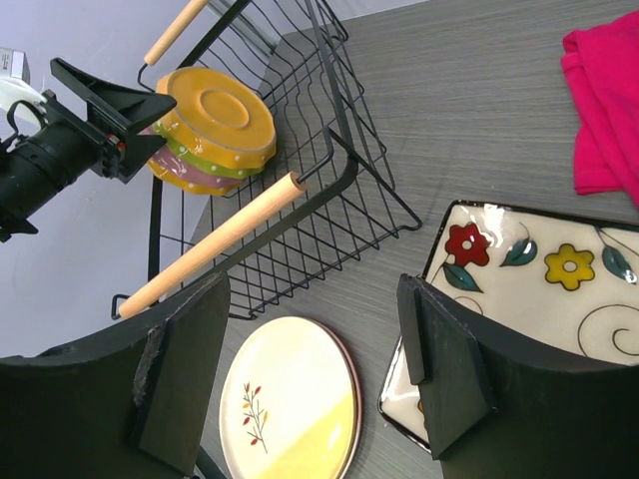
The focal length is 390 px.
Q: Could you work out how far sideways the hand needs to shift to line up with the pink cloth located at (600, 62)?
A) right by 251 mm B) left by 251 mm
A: A
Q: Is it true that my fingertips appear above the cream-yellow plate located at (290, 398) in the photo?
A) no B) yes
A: B
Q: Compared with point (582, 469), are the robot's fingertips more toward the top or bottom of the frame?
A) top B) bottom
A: A
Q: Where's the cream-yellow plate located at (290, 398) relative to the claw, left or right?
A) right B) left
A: B
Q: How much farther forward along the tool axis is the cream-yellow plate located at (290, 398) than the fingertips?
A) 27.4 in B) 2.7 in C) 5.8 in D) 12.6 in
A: B
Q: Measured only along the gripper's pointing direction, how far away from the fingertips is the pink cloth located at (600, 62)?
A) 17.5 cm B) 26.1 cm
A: B
